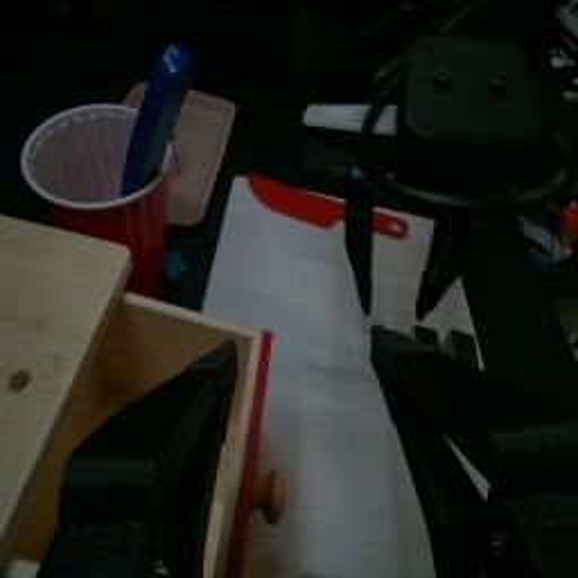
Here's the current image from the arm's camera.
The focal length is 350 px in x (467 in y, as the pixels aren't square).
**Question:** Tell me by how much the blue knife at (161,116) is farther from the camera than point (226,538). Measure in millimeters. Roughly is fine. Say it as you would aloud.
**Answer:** fifty-four millimetres

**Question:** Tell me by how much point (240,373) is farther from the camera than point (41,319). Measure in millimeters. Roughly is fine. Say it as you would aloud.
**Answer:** forty-seven millimetres

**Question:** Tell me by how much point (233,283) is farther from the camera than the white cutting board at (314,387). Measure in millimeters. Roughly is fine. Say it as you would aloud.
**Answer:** forty-five millimetres

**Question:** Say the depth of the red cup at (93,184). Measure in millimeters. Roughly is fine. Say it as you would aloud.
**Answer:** two hundred eighty-eight millimetres

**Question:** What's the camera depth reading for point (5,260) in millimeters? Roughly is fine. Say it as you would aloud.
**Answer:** one hundred eighty-one millimetres

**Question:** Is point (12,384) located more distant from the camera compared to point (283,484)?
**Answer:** no

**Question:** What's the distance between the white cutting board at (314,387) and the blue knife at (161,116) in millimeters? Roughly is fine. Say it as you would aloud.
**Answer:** one hundred eighty-seven millimetres

